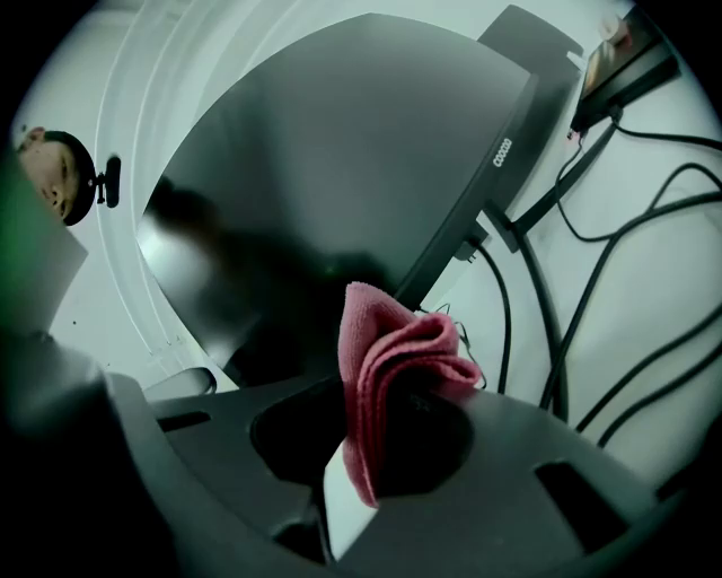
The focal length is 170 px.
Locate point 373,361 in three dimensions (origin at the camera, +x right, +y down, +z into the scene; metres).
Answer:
(0.005, 0.038, 0.079)

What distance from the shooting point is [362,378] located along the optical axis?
77 mm

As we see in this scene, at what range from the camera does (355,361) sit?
0.086 m

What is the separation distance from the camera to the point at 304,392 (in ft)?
0.198

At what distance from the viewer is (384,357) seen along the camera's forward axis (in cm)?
7.7

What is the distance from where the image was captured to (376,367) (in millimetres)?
76

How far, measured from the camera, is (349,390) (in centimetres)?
8.1

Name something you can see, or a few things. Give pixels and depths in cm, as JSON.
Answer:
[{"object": "folded pink microfibre cloth", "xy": [388, 355], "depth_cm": 7.6}]

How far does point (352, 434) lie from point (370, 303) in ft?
0.248

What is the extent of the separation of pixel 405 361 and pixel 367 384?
0.021m

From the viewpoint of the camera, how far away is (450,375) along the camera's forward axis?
0.075 metres

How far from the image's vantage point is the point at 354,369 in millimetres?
85

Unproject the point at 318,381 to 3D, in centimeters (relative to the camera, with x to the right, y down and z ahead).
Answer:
(-2.1, 4.5, 7.2)
